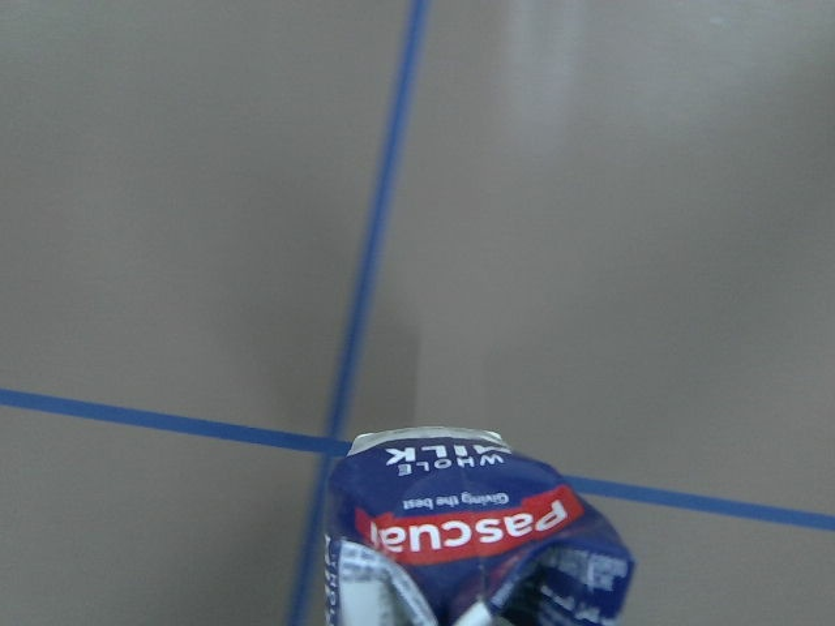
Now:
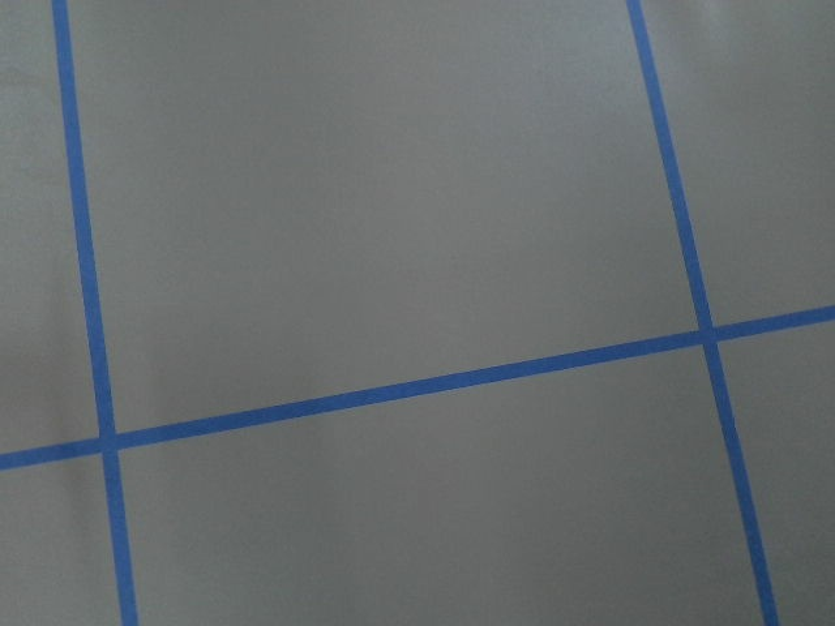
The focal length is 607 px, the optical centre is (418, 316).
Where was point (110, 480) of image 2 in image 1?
out of view
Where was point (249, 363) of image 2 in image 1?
out of view
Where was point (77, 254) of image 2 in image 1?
out of view
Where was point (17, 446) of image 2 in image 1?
out of view
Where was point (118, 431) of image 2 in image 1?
out of view
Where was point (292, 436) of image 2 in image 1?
out of view
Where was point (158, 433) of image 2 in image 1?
out of view
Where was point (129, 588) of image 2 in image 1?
out of view
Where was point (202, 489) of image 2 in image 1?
out of view
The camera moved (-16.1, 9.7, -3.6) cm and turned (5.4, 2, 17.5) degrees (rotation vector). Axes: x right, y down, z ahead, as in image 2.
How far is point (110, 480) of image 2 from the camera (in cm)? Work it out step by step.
Match in image 1: out of view, so can't triangulate
Estimated depth ≈ 38.0 cm
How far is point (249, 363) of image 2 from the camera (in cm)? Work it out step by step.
Match in image 1: out of view, so can't triangulate
Estimated depth ≈ 39.3 cm
